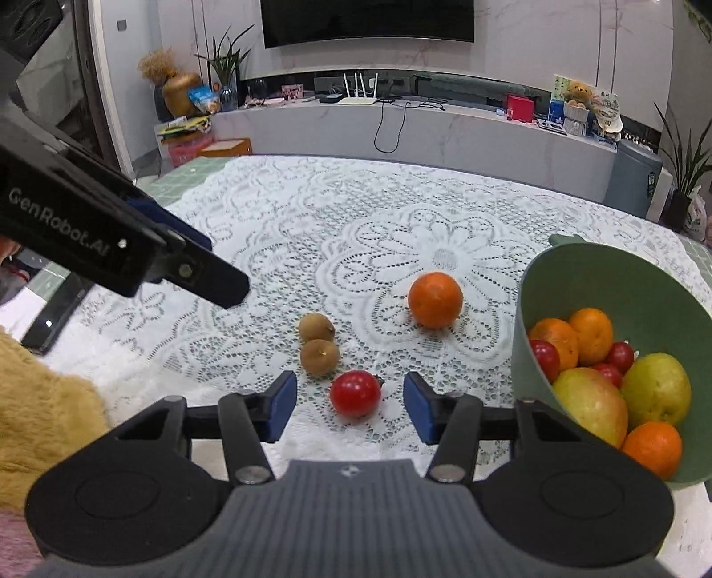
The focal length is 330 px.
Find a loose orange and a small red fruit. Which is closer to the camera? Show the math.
Loose orange: at (435, 300), depth ≈ 24.4 cm
Small red fruit: at (356, 394), depth ≈ 19.9 cm
Depths: 19.9 < 24.4
Answer: small red fruit
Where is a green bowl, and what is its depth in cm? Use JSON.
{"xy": [623, 284], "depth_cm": 20.9}
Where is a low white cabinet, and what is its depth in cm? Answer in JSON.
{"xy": [445, 129], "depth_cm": 145.1}
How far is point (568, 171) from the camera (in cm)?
131.9
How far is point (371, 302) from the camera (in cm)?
29.3
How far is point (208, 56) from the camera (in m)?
1.716
